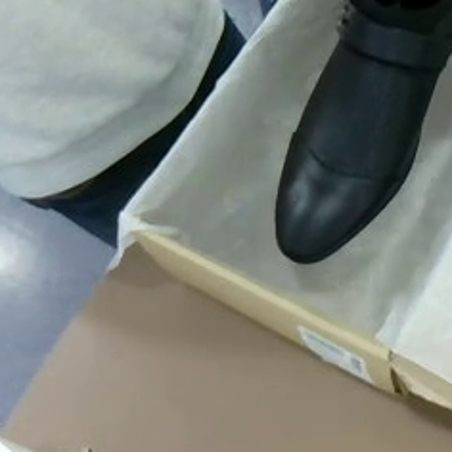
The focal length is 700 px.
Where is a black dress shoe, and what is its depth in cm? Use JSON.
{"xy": [351, 152], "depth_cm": 45.9}
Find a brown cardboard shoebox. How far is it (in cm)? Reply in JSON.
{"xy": [301, 313], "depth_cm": 41.4}
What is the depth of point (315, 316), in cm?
41.0
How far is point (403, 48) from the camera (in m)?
0.431
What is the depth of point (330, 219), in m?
0.474
